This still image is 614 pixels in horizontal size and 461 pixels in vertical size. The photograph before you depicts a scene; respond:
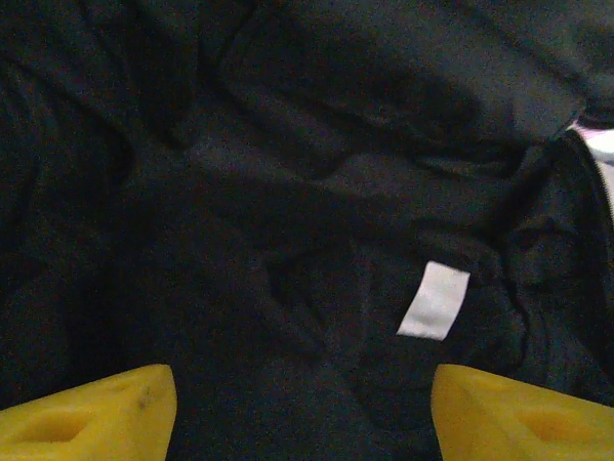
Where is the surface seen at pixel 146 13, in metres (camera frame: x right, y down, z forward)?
(-0.054, -0.072, 0.133)

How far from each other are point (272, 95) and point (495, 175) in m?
0.190

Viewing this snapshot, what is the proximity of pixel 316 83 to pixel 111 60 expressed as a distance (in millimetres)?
92

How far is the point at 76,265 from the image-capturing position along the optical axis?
0.420 feet

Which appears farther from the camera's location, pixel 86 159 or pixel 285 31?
pixel 285 31

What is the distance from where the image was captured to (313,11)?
0.152 metres

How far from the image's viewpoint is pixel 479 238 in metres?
0.309

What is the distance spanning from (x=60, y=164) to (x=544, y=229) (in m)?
0.315

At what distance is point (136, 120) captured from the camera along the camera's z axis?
15.4cm

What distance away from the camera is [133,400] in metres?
0.072

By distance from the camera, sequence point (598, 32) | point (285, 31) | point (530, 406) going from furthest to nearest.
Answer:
1. point (598, 32)
2. point (285, 31)
3. point (530, 406)

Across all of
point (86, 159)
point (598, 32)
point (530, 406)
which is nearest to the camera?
point (530, 406)

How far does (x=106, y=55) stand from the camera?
126mm

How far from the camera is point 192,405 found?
135 millimetres

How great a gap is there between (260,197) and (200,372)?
11.3cm

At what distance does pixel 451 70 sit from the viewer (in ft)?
0.639

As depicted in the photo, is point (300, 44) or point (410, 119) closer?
point (300, 44)

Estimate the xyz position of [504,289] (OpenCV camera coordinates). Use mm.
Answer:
(125, 37, 254)

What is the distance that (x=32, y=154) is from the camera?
0.110 meters

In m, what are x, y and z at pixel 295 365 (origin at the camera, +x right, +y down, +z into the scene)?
(-0.004, 0.050, 0.147)

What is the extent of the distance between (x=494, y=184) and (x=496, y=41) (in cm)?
13.8

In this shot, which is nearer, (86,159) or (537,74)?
(86,159)

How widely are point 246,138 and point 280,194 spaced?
0.125ft
